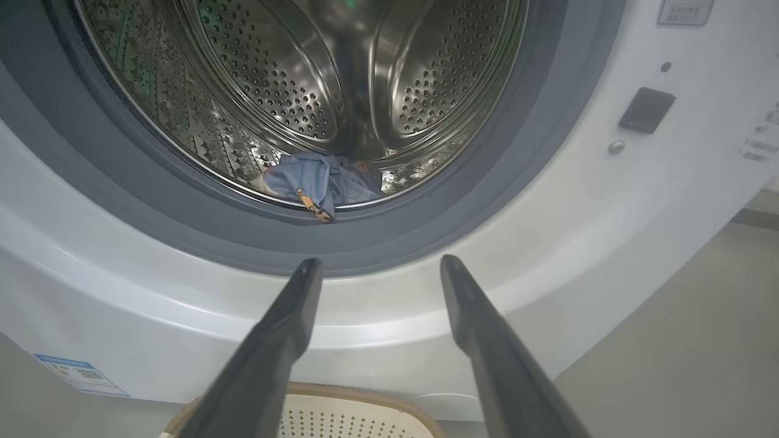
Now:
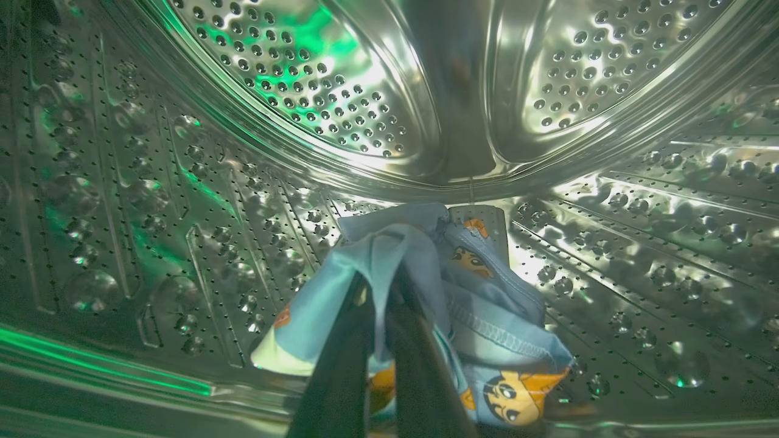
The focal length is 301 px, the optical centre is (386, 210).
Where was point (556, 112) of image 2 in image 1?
[411, 122]
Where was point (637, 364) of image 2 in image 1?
hidden
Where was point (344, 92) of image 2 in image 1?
[299, 91]
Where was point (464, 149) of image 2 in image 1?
[364, 138]
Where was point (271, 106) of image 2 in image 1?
[253, 91]
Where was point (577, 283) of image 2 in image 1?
hidden
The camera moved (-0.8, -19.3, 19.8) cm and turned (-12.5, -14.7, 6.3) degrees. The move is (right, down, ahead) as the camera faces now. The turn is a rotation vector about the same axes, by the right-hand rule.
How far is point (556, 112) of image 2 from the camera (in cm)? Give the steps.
Match in image 1: (411, 122)
Lens distortion: small
With the camera's turn undone = (411, 122) rotated by (12.5, 14.7, -6.3) degrees = (483, 29)
Disparity in y = 29 - 112 = -83 px
Pixels from centre = 29 - 210 = -181 px
Depth = (focal length * move down - pixels from centre * move ahead) / disparity = (301 * (-19.3) - (-181) * 19.8) / (-83) = (-5809.3 - (-3583.8)) / (-83) = -2225.5 / (-83) = 26.8 cm
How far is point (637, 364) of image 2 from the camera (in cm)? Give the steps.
Match in image 1: hidden, so can't triangulate
Depth by eye ≈ 19.4 cm
